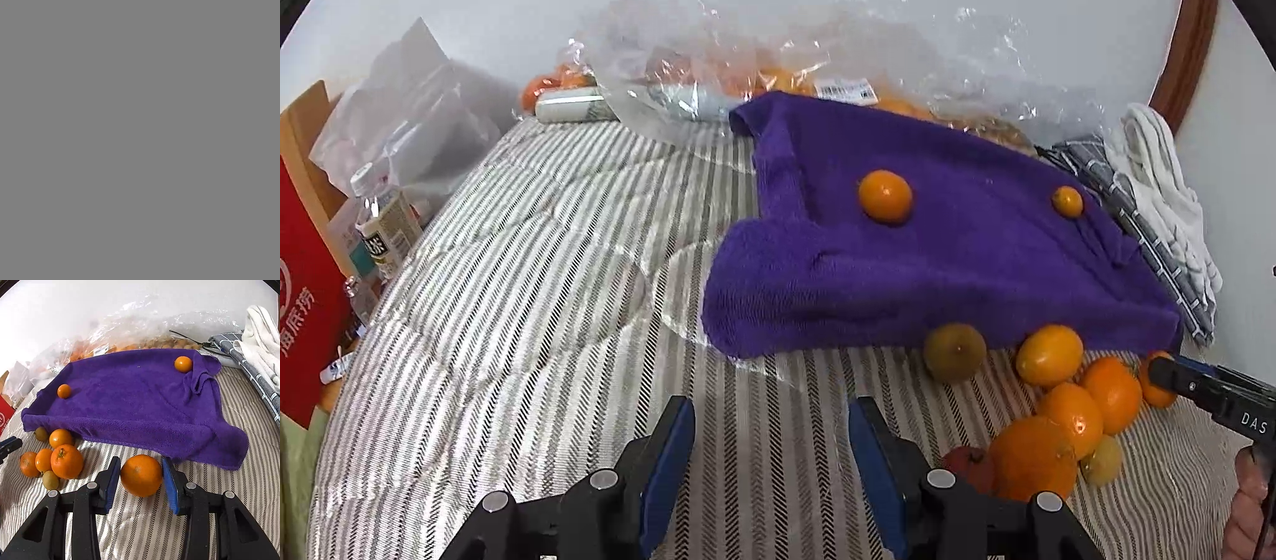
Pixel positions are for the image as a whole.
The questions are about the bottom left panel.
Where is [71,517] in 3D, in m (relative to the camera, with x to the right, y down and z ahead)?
(-0.076, 0.106, 0.103)

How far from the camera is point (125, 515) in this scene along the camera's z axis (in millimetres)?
103

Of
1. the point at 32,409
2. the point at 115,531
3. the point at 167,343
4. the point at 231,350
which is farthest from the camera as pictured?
the point at 167,343

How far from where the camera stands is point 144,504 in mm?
108

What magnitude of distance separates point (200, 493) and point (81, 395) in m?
0.252

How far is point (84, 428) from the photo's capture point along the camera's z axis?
0.150 meters

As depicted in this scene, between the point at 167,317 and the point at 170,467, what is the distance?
0.326 meters

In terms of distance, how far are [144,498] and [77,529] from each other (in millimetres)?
84

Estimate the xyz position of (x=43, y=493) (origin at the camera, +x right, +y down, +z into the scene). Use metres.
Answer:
(-0.134, 0.098, 0.126)

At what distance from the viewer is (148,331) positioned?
11.55 inches

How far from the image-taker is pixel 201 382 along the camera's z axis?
0.159 m

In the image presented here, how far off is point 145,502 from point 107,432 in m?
0.084

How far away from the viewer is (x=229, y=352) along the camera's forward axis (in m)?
0.199

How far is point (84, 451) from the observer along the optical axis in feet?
0.528

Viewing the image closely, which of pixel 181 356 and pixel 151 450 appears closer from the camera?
pixel 151 450

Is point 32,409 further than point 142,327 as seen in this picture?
No

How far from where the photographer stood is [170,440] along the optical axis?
0.122 m

